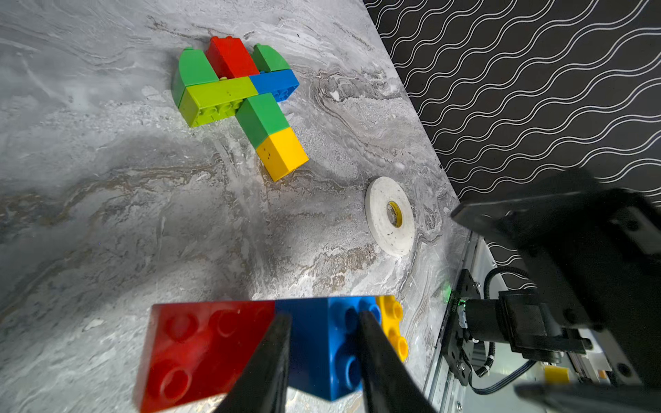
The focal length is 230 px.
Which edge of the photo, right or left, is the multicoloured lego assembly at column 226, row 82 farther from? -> Right
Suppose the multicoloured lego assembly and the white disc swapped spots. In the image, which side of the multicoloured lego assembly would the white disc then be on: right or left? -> Left
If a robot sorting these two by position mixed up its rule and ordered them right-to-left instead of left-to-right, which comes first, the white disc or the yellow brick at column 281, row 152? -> The white disc
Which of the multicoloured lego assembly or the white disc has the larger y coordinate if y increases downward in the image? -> The white disc
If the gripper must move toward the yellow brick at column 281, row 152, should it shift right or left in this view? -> Left
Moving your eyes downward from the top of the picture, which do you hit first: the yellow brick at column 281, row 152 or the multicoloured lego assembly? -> The multicoloured lego assembly
